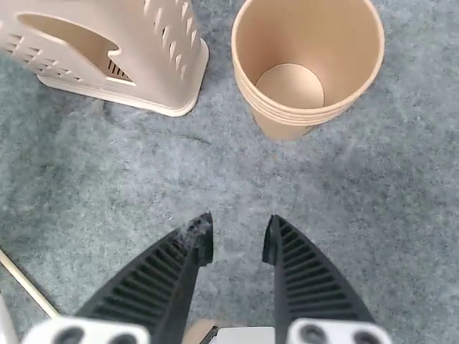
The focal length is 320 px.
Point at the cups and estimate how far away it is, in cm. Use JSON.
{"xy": [308, 64], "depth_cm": 25.4}
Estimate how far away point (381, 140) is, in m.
0.254
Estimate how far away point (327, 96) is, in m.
0.248
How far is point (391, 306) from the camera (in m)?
0.239
